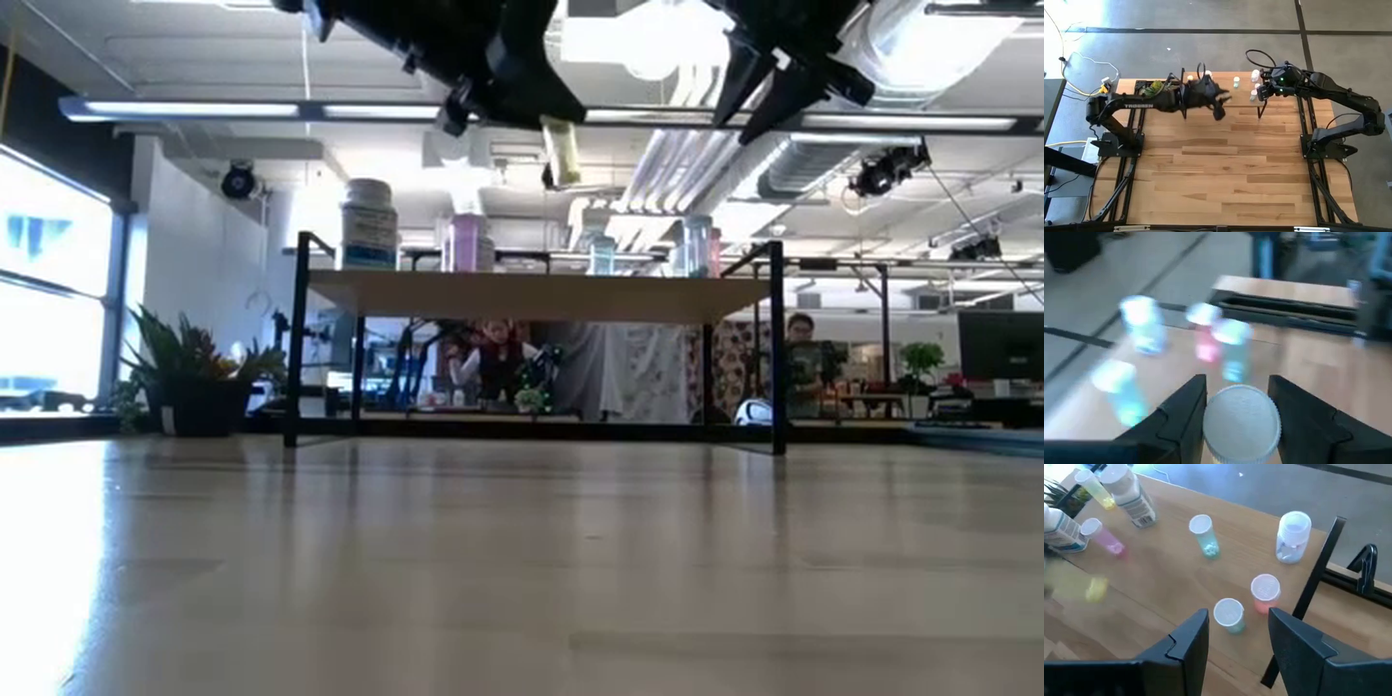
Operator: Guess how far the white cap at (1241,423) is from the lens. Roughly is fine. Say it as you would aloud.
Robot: Three inches.
